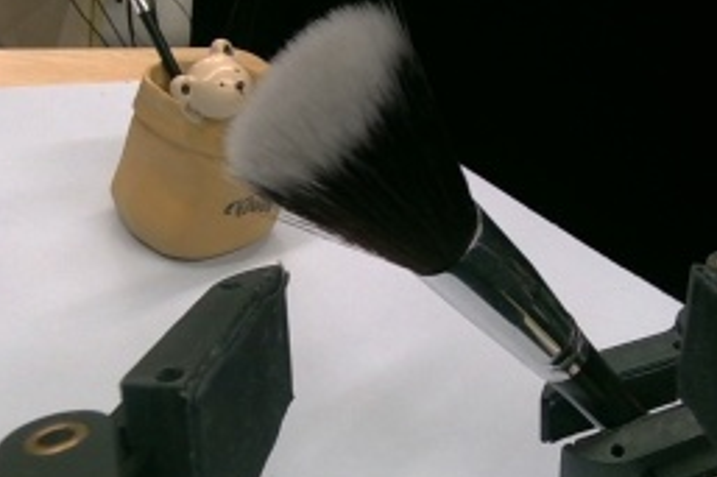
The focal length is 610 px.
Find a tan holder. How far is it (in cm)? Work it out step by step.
Pixel: (191, 210)
Edge pixels: (135, 102), (221, 252)
Span in the image = √((221 − 135)² + (252 − 102)²) = 173 px
Actual span ≈ 7.8 cm
Distance from the camera = focal length × actual span / span in the image = 610 × 7.8 / 173 = 27.5 cm
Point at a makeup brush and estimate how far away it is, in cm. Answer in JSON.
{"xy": [338, 152], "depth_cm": 6.3}
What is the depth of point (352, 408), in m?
0.26
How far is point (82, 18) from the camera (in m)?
1.38
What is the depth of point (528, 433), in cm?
29.1
